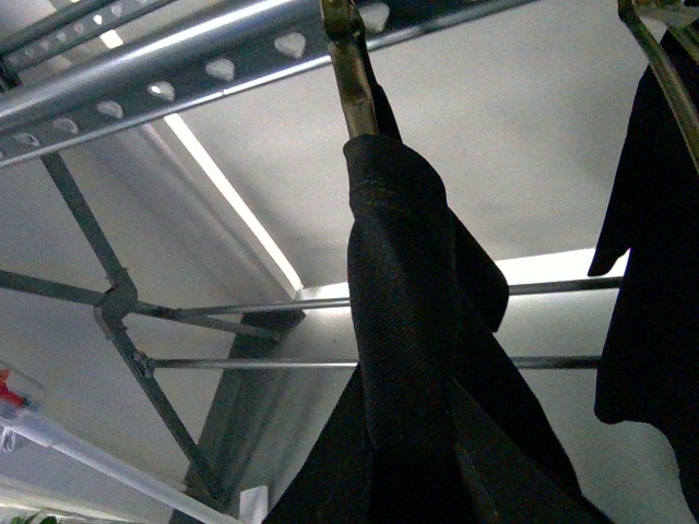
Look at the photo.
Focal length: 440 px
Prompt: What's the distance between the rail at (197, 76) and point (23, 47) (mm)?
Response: It's about 954 mm.

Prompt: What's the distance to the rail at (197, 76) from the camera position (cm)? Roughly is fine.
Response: Looks like 30 cm.

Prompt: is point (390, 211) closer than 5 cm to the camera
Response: nope

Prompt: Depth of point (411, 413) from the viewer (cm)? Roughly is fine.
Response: About 7 cm from the camera.

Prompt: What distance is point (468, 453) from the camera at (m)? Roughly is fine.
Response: Roughly 0.06 m from the viewpoint.

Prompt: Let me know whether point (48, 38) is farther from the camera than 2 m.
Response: nope

